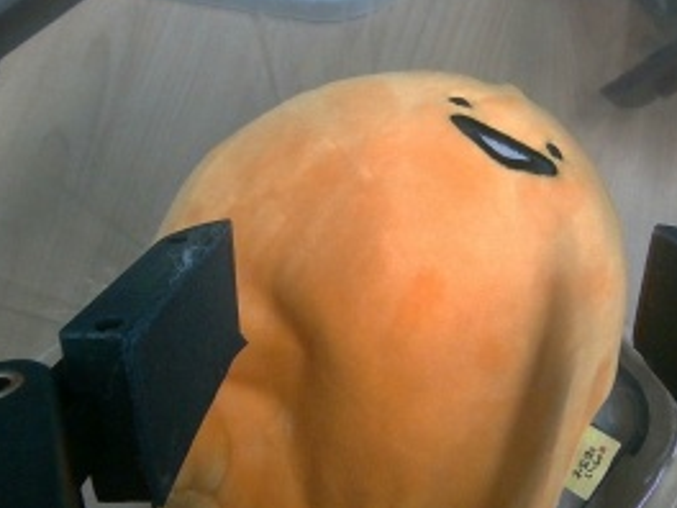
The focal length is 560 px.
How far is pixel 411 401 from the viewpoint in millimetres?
114

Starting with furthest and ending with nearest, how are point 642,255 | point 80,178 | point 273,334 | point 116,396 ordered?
point 80,178, point 642,255, point 273,334, point 116,396

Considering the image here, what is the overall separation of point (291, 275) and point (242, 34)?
0.624 feet

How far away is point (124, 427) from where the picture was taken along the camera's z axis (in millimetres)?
70

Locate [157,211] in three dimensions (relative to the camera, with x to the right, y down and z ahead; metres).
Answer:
(-0.073, -0.017, 0.233)

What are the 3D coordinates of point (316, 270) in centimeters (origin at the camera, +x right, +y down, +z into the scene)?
(-0.4, 0.3, 10.9)

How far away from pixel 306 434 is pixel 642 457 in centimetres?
14.4

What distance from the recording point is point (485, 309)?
116mm

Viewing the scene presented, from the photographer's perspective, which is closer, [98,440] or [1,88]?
[98,440]

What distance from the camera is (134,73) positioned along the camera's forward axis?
0.254 metres

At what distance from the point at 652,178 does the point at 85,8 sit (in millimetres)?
267

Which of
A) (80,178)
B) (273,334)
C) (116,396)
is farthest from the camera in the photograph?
(80,178)

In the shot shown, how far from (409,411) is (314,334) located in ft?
0.092

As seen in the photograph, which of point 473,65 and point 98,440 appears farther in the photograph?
point 473,65

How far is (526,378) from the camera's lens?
0.115m

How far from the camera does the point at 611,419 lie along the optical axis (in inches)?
7.88

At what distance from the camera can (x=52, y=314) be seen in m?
0.223

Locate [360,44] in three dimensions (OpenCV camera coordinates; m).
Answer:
(0.010, -0.096, 0.253)

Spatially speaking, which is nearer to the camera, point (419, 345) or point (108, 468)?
point (108, 468)

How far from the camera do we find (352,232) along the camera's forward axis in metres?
0.121

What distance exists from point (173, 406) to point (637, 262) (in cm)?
20.1

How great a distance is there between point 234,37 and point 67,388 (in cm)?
22.1

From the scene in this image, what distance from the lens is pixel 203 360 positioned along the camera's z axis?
0.285 feet
